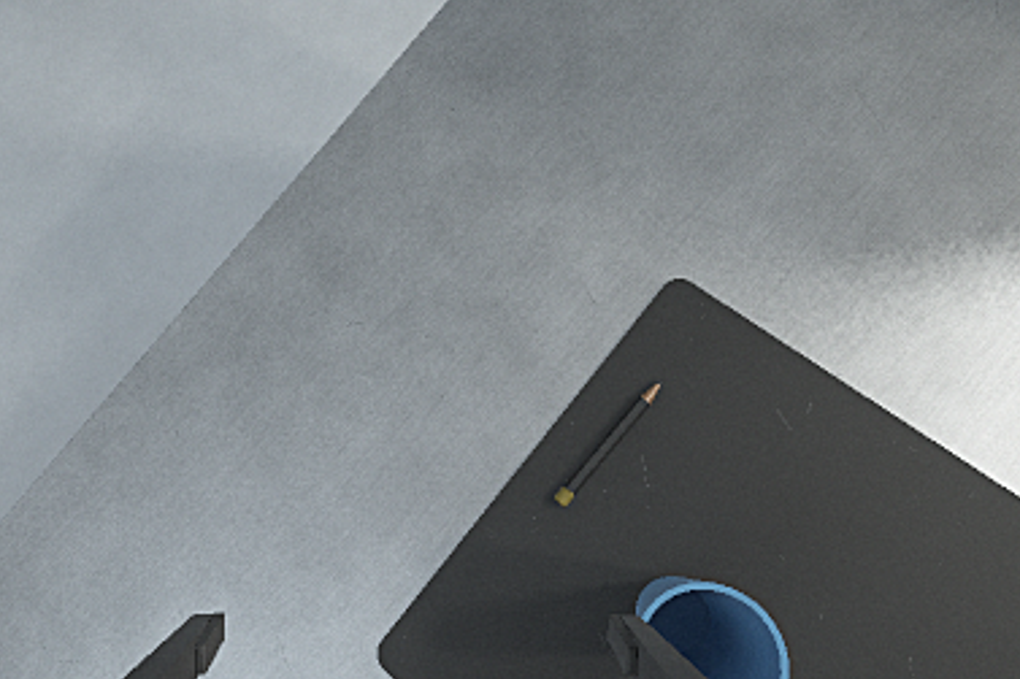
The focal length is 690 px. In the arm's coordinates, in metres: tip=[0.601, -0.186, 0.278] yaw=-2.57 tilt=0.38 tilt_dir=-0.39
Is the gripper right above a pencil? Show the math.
Pencil: at (607, 447)
Going straight down, the gripper lands at: (523, 537)
Gap right in the image ≈ 0.056 m
Gap up in the image ≈ 0.057 m
Image right, in the arm's axes = (cos(yaw), sin(yaw)) = (cos(-2.57), sin(-2.57)) = (-0.841, -0.541)
Image up, in the arm's axes = (-sin(yaw), cos(yaw)) = (0.541, -0.841)
Move = gap right × image right + gap up × image up = 0.056 × (-0.841, -0.541) + 0.057 × (0.541, -0.841) = (-0.016, -0.078) m
Target = tip + move = (0.601, -0.186) + (-0.016, -0.078) = (0.585, -0.264) m
Distance to move = √((-0.016)² + (-0.078)²) = 0.080 m
Lined up (within 0.02 m)? 0.080 ≥ 0.02, so no
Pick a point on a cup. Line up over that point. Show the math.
Cup: at (721, 639)
Going straight down, the gripper lands at: (523, 537)
Gap right in the image ≈ 0.112 m
Gap up in the image ≈ -0.052 m
Image right, in the arm's axes = (cos(yaw), sin(yaw)) = (cos(-2.57), sin(-2.57)) = (-0.841, -0.541)
Image up, in the arm's axes = (-sin(yaw), cos(yaw)) = (0.541, -0.841)
Move = gap right × image right + gap up × image up = 0.112 × (-0.841, -0.541) + (-0.052) × (0.541, -0.841) = (-0.122, -0.017) m
Target = tip + move = (0.601, -0.186) + (-0.122, -0.017) = (0.479, -0.203) m
Distance to move = √((-0.122)² + (-0.017)²) = 0.123 m
Lined up before moving (within 0.02 m)? 0.123 ≥ 0.02, so no
